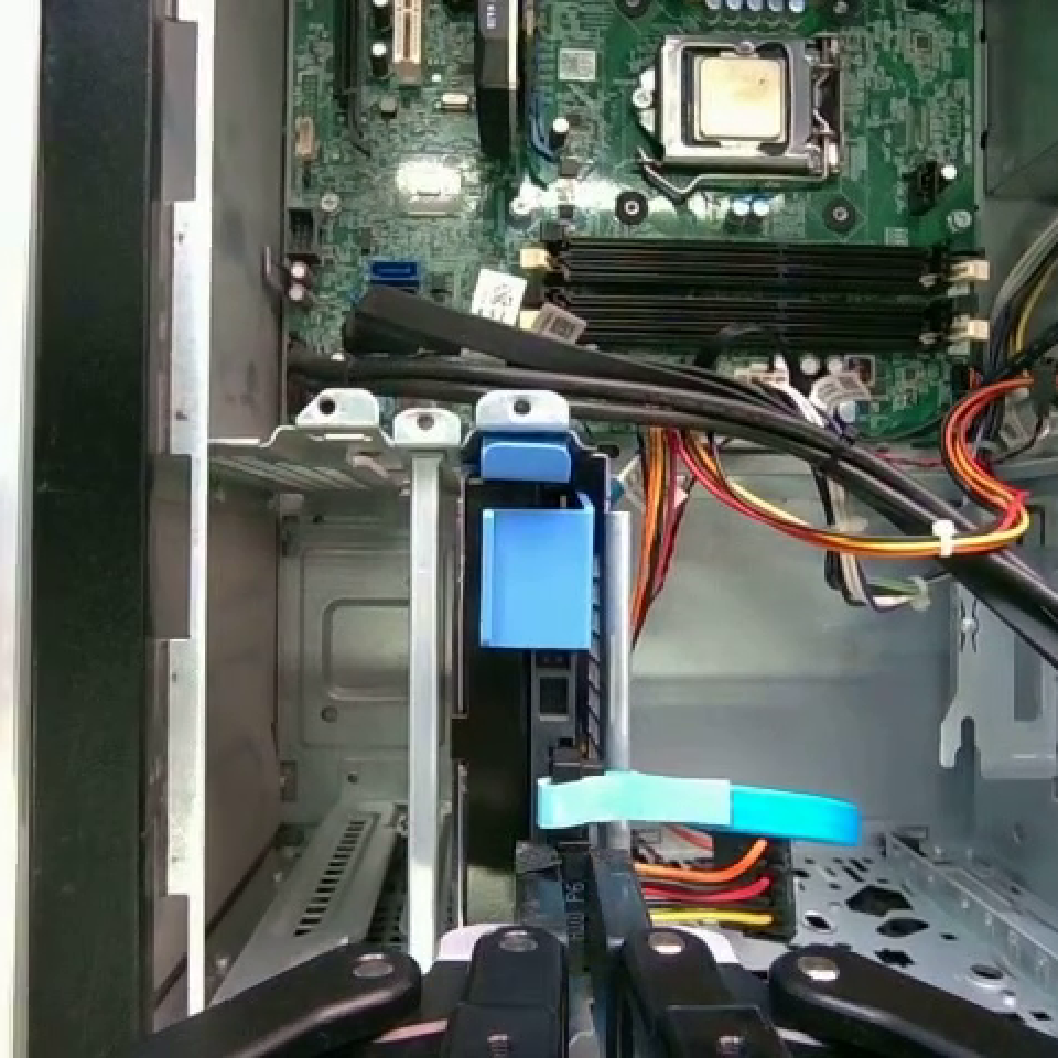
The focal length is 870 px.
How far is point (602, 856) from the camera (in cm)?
15.0
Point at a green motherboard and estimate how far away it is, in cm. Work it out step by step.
Position in the image: (393, 181)
Endpoints: (287, 174), (973, 174)
Span in pixels = 973 - 287 = 686 px
Physical span: about 24.6 cm
Depth = focal length * physical span / span in pixels = 870 * 24.6 / 686 = 31.2 cm
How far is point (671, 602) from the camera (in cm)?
32.2
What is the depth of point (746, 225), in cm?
30.9
